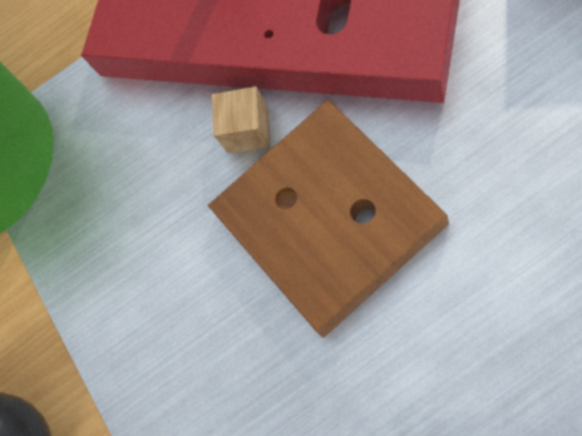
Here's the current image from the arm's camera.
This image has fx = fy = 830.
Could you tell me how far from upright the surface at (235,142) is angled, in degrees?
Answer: about 0 deg
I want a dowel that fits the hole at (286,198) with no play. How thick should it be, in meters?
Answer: about 0.009 m
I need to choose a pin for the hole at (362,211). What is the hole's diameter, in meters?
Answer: about 0.010 m
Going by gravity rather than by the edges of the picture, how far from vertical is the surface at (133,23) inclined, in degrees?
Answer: about 90 deg
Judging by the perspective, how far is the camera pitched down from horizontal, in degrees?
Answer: about 67 deg
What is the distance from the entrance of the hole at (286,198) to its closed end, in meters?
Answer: about 0.004 m
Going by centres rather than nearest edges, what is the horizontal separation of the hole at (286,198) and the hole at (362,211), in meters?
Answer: about 0.030 m
